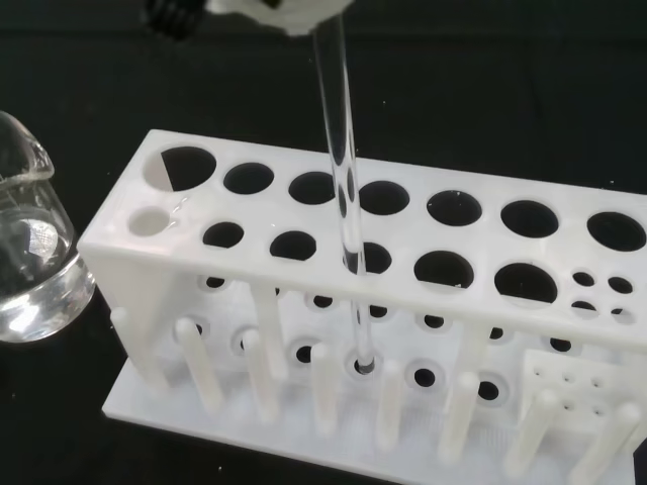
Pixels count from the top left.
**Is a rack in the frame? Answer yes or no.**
yes

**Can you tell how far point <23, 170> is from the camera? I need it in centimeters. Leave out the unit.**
29.9

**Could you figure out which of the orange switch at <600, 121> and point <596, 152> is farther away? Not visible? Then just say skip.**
skip

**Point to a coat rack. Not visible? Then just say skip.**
skip

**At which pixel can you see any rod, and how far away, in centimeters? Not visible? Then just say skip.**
<343, 192>, 20.3cm

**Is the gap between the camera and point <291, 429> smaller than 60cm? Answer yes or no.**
yes

